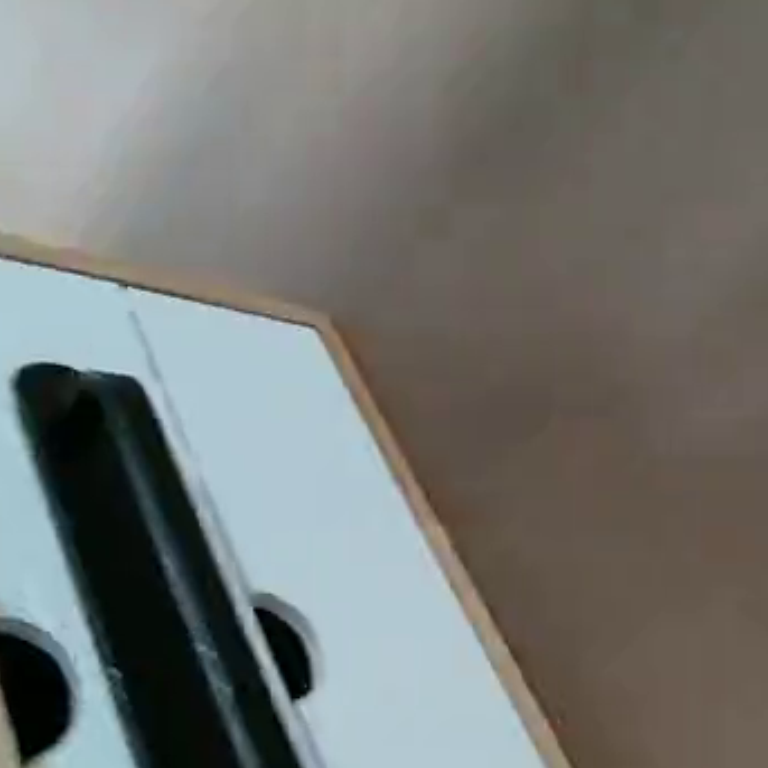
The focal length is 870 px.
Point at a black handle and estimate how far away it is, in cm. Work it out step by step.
Location: (173, 672)
Endpoints: (116, 711), (269, 658)
Size in pixels = √((269 - 116)² + (711 - 658)²) = 162 px
Real size ≈ 4.2 cm
Depth = focal length × real size / size in pixels = 870 × 4.2 / 162 = 22.6 cm
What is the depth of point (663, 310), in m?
0.32
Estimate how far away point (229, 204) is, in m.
0.49
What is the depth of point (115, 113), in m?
0.56
